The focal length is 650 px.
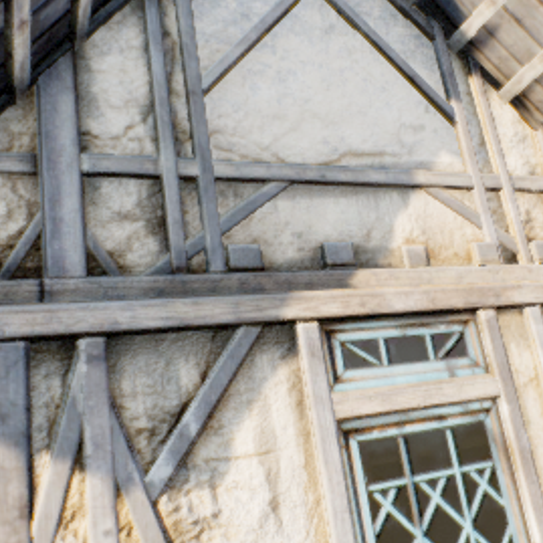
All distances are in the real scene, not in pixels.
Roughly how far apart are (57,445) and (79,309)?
0.50 m

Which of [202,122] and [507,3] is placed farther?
[507,3]

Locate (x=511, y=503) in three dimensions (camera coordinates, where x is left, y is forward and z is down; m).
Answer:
(-1.12, 2.91, 1.08)

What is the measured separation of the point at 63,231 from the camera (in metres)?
2.75

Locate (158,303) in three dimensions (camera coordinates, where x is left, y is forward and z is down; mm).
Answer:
(438, 2642, 126)

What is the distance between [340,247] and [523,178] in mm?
1413

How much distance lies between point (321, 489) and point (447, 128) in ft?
7.28

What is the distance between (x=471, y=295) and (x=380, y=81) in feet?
4.50

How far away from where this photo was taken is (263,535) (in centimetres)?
252

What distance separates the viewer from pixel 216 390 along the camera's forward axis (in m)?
2.62

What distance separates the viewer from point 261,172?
124 inches

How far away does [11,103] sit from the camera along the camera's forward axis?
9.46ft

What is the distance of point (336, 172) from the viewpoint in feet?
10.9

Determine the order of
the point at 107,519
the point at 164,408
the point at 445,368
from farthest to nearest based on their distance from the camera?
1. the point at 445,368
2. the point at 164,408
3. the point at 107,519

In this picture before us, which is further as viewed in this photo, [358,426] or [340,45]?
[340,45]

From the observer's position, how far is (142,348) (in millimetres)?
2612

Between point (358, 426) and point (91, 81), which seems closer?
point (358, 426)

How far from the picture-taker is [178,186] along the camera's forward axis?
2986mm

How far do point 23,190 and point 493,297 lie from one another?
225cm

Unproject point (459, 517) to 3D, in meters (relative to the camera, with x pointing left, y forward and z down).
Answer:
(-0.84, 2.81, 1.09)

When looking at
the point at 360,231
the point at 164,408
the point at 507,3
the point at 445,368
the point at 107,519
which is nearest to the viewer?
the point at 107,519

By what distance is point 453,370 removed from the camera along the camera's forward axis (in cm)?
305

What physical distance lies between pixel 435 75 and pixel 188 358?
2.36 metres
